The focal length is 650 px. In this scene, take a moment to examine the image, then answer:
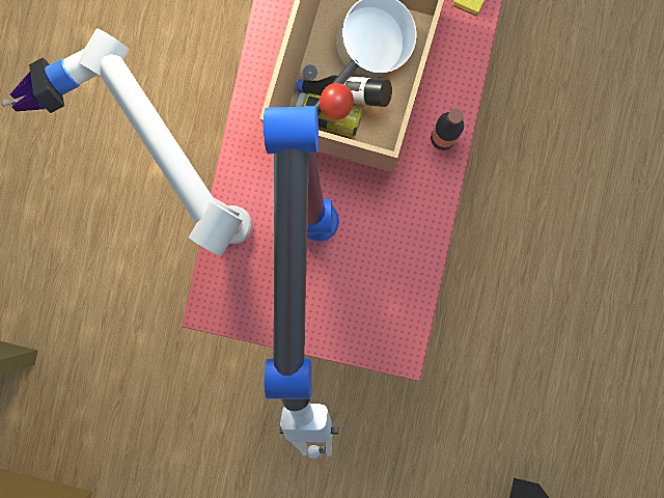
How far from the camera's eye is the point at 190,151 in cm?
228.8

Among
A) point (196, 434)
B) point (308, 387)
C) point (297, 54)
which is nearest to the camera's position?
point (308, 387)

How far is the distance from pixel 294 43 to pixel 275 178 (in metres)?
0.50

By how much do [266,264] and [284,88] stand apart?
0.42 m

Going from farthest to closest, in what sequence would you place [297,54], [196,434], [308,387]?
[196,434] → [297,54] → [308,387]

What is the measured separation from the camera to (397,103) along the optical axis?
5.115ft

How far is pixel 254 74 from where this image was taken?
158.5 cm

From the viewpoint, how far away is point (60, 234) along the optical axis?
7.576 feet

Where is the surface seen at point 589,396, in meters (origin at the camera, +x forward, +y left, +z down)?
(2.185, -0.869, 0.498)

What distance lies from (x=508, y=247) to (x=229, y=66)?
3.800 feet

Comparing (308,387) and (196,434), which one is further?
(196,434)

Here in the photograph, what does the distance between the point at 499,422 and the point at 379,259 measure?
0.97m

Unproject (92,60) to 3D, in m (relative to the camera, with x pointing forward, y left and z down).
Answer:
(1.238, 0.457, -0.360)

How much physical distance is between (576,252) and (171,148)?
1520mm

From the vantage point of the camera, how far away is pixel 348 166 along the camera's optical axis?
5.137 ft

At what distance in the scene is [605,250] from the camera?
219.4 cm

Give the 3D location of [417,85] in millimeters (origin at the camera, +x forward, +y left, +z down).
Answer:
(1340, -177, -338)

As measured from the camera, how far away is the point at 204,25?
2296mm

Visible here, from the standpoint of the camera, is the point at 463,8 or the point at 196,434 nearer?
the point at 463,8

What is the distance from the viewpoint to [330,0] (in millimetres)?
1575

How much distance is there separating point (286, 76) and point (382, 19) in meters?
0.29

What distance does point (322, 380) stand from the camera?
7.351 ft

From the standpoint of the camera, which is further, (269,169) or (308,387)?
(269,169)
